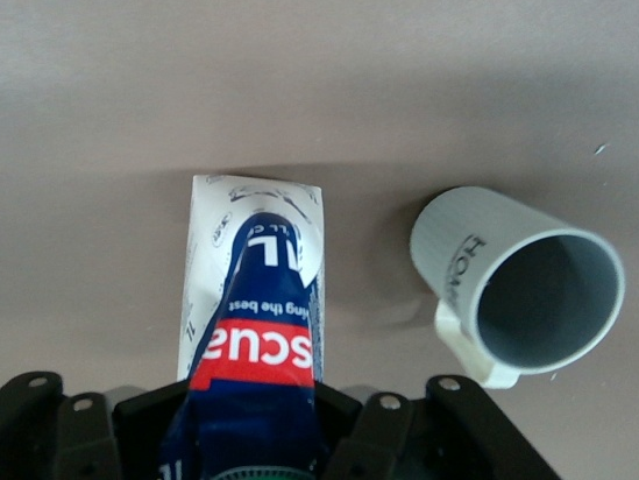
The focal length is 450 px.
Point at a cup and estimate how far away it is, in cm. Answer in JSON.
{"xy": [531, 298], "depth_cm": 28.4}
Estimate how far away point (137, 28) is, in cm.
26.2
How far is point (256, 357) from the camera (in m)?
0.111
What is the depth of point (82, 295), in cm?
30.7
